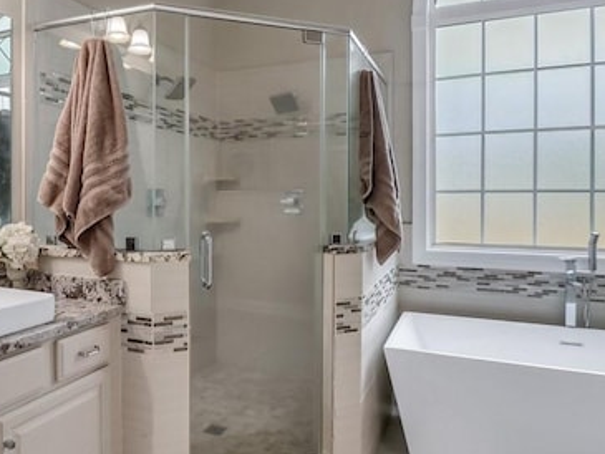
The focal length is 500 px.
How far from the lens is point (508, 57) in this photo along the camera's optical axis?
3082 millimetres

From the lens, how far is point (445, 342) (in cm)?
289

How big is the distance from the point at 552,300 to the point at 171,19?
2.49 m

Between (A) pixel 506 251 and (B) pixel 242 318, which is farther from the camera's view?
(A) pixel 506 251

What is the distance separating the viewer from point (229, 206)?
242 centimetres

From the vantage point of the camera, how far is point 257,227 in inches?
98.2

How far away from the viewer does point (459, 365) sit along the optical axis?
2277 mm

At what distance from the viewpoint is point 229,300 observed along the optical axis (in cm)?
247

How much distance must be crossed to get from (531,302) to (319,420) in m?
1.47

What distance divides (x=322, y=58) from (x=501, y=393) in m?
1.66

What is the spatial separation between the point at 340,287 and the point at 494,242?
140cm

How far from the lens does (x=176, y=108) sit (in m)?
2.07

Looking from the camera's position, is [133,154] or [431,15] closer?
[133,154]

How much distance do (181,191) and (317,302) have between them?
77cm

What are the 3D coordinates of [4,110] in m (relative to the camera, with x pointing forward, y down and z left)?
(1.91, -0.49, 1.24)

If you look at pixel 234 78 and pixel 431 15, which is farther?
pixel 431 15

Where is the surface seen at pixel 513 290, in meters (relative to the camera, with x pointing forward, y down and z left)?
(3.02, 0.35, -1.17)

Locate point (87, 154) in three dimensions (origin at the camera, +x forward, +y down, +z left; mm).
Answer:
(1690, -258, 773)

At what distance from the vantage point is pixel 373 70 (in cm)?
267

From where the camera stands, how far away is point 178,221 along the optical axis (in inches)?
79.1

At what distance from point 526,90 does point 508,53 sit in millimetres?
242

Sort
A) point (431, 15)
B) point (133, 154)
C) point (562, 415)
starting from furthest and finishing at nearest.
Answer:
1. point (431, 15)
2. point (562, 415)
3. point (133, 154)

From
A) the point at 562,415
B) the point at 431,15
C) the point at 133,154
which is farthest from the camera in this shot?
the point at 431,15
